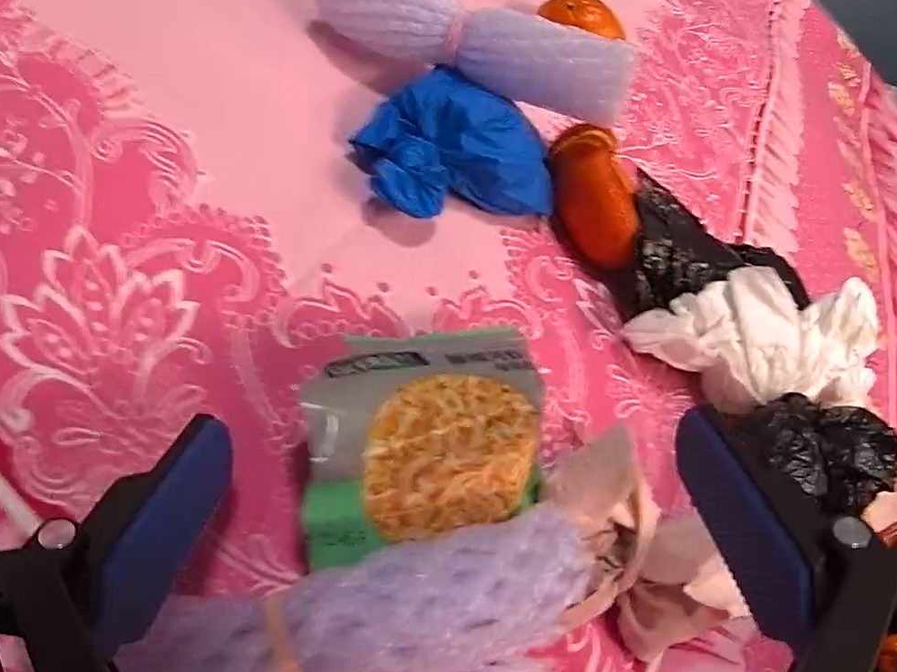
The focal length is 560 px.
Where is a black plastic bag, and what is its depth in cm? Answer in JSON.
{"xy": [689, 257], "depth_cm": 21.9}
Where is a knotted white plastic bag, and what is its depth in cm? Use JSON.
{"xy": [771, 343], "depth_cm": 20.4}
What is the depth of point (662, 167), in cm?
31.6
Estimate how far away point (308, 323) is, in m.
0.173
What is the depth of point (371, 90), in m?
0.245
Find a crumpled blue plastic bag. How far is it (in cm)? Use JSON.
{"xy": [453, 157], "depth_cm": 21.0}
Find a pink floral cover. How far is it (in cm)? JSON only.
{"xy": [0, 98], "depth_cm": 15.6}
